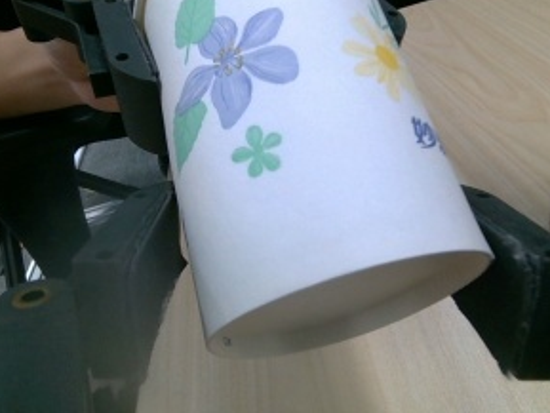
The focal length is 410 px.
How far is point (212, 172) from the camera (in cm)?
7.4
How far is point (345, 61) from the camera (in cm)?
7.3
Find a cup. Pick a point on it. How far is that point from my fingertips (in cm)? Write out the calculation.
Where the fingertips would meet: pixel (302, 215), depth ≈ 11.2 cm
Cup: pixel (314, 147), depth ≈ 6.7 cm
Forward = object depth - fingertip depth = 6.7 - 11.2 = -4.5 cm
Right of the fingertips ≈ -0.2 cm
Down from the fingertips ≈ -1.4 cm
Distance = √(forward² + right² + down²) = √((-4.5)² + (-0.2)² + (-1.4)²) = 4.7 cm
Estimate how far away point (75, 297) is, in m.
0.064
